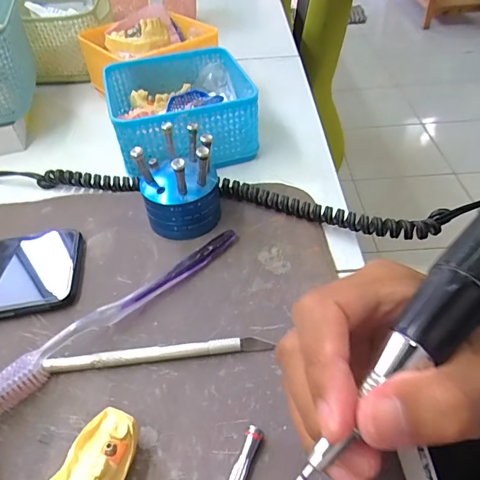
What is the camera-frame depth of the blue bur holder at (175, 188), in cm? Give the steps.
Edges: (169, 122), (170, 239)
Physical size parallel to the image plane ≈ 8.9 cm
Size in the image = sqrt((170 - 169)^2 + (239 - 122)^2) = 117 px
Focal length ≈ 410 px
Distance = focal length * physical size / size in the image = 410 * 8.9 / 117 = 31.2 cm
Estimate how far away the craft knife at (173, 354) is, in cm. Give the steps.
Edges: (43, 366), (272, 342)
Physical size parallel to the image plane ≈ 13.6 cm
Size in the image = sqrt((272 - 43)^2 + (366 - 342)^2) = 230 px
Distance = focal length * physical size / size in the image = 410 * 13.6 / 230 = 24.2 cm
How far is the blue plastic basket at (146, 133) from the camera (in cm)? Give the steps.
Edges: (107, 111), (258, 111)
Physical size parallel to the image plane ≈ 14.9 cm
Size in the image = 258 - 107 = 151 px
Distance = focal length * physical size / size in the image = 410 * 14.9 / 151 = 40.5 cm
